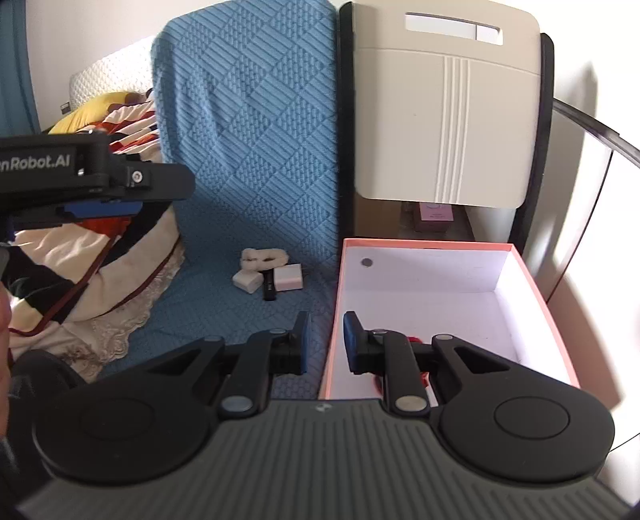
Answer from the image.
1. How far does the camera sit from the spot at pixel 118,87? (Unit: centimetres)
~118.9cm
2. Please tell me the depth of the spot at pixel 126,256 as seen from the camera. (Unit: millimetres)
~448mm
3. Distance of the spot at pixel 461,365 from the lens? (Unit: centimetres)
~6.9cm
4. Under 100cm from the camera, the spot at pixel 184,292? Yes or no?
Yes
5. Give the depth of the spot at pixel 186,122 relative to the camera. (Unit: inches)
~17.8in
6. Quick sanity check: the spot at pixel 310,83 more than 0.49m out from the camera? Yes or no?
No
